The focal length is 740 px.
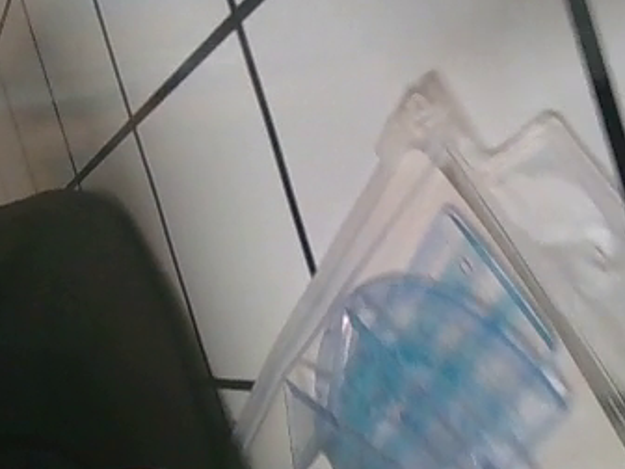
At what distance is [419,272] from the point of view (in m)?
0.151

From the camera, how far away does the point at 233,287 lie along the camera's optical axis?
23.8cm

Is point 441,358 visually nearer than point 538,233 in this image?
No

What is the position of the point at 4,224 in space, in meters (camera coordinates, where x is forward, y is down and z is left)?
(0.312, -0.004, 0.125)

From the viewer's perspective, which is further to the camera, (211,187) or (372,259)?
(211,187)

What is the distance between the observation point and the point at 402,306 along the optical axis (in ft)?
0.520

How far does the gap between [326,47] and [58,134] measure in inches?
9.84

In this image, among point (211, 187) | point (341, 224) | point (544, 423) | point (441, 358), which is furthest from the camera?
point (211, 187)

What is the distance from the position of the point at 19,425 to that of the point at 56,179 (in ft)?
0.588

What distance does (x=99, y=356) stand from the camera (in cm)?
27.3

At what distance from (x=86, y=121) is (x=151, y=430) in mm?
140

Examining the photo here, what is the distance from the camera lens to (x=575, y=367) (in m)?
0.120

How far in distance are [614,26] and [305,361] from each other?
13.1 cm

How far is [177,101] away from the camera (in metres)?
0.237

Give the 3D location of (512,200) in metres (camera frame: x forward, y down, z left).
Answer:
(0.124, -0.006, -0.035)

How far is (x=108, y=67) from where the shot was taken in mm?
284

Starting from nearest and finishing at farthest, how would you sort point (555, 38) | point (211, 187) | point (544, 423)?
point (555, 38) < point (544, 423) < point (211, 187)

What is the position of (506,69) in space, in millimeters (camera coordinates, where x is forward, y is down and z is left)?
(117, -27, -32)

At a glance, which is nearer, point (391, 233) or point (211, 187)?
point (391, 233)

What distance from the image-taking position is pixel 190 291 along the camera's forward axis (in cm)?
27.2

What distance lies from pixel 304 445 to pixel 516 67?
13.7cm

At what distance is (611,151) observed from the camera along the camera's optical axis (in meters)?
0.105

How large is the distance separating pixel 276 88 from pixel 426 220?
5.9 centimetres
